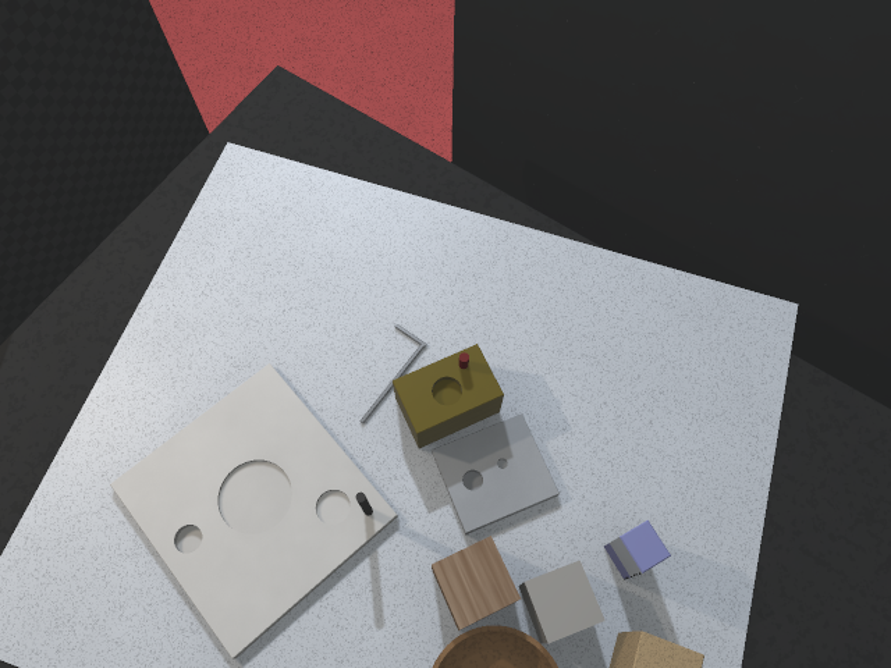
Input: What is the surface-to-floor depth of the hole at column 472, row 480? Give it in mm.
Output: Around 7 millimetres
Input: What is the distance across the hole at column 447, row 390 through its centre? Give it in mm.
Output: Around 22 millimetres
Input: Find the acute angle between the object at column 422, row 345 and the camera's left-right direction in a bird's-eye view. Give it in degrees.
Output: Around 54°
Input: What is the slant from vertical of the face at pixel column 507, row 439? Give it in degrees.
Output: Around 90°
